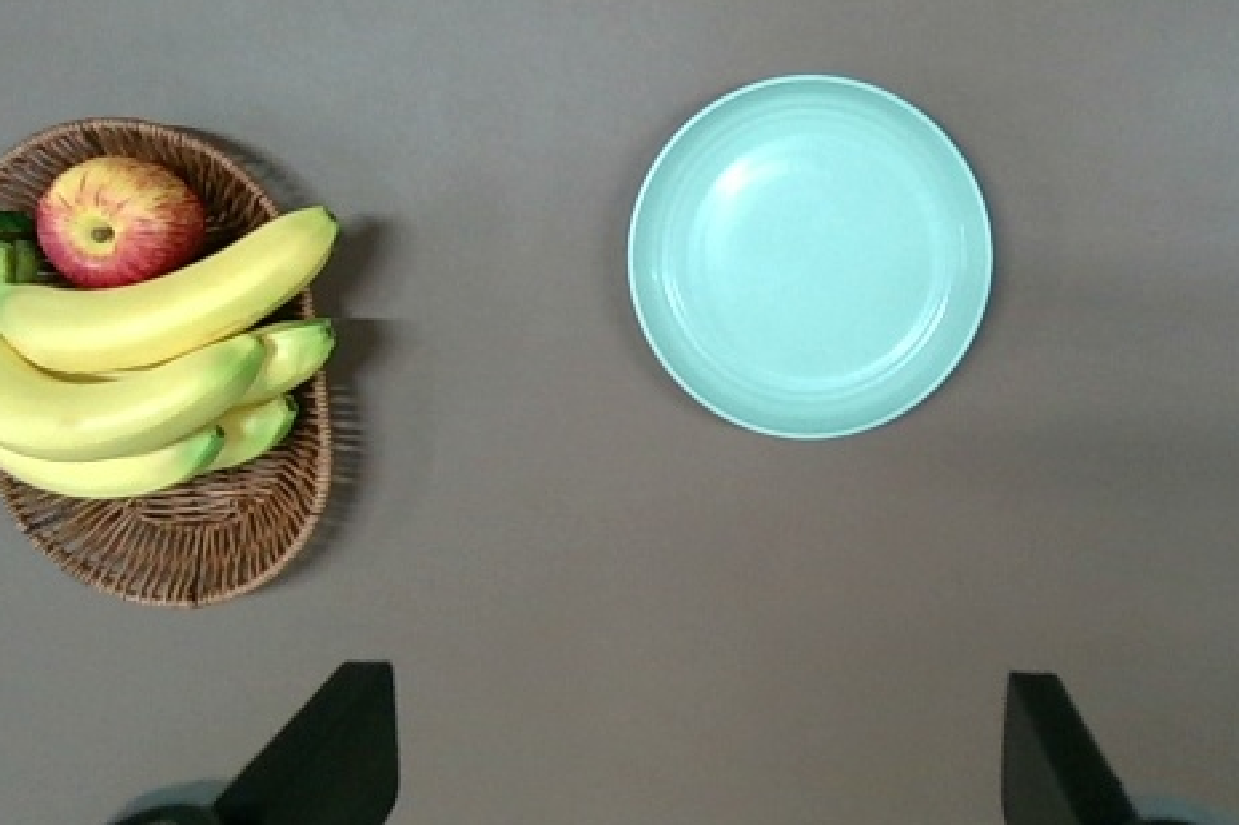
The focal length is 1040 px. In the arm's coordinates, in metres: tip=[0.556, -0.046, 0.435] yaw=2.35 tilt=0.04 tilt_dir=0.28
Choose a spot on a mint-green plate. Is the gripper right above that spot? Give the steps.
Mint-green plate: pixel (807, 236)
Where the gripper would land: (765, 352)
Offset right in the image ~ 0.026 m
Offset up in the image ~ 0.066 m
Image right, in the arm's axes = (cos(yaw), sin(yaw)) = (cos(2.35), sin(2.35)) = (-0.703, 0.711)
Image up, in the arm's axes = (-sin(yaw), cos(yaw)) = (-0.711, -0.703)
Move = offset right * image right + offset up * image up = 0.026 * (-0.703, 0.711) + 0.066 * (-0.711, -0.703) = (-0.065, -0.028) m
New position = tip + move = (0.556, -0.046) + (-0.065, -0.028) = (0.491, -0.074) m
Length of the move = sqrt((-0.065)**2 + (-0.028)**2) = 0.071 m
Lined up (within 0.02 m)? 0.071 >= 0.02, so no
